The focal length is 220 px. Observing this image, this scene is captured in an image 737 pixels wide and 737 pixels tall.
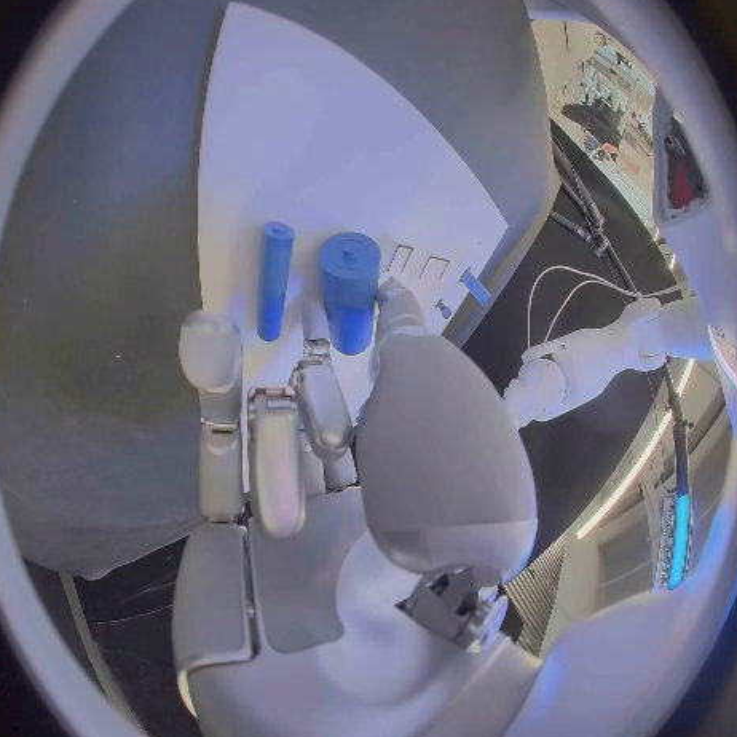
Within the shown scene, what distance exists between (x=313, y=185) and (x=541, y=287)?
756 millimetres

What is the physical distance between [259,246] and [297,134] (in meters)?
0.04

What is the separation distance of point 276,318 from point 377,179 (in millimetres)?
81

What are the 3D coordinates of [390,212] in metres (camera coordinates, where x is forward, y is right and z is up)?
(0.123, 0.014, 0.079)

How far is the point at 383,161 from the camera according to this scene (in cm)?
9.5

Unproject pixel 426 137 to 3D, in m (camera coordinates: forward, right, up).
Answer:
(0.098, 0.036, 0.110)

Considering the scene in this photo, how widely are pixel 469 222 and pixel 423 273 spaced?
0.279ft

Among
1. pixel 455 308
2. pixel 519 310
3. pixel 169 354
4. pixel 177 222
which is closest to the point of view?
pixel 177 222

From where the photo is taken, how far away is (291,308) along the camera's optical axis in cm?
12.4

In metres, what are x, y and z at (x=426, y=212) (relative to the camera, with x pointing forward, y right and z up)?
(0.143, 0.045, 0.094)

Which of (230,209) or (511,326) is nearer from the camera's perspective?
(230,209)

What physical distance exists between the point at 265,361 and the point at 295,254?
6.6cm

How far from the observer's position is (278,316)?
4.00 inches

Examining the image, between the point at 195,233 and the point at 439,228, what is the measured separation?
17.6cm

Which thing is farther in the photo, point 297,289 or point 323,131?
point 297,289

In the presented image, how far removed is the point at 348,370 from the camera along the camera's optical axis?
0.758ft

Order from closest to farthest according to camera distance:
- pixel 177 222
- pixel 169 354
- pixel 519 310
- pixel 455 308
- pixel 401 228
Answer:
1. pixel 177 222
2. pixel 169 354
3. pixel 401 228
4. pixel 455 308
5. pixel 519 310

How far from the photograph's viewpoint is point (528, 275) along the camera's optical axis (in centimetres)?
56.2

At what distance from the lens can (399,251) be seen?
13.7 centimetres

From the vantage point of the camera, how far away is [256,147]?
0.06 metres

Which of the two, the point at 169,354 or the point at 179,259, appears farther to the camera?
the point at 169,354

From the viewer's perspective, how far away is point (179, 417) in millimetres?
115

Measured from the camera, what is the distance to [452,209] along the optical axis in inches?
6.28
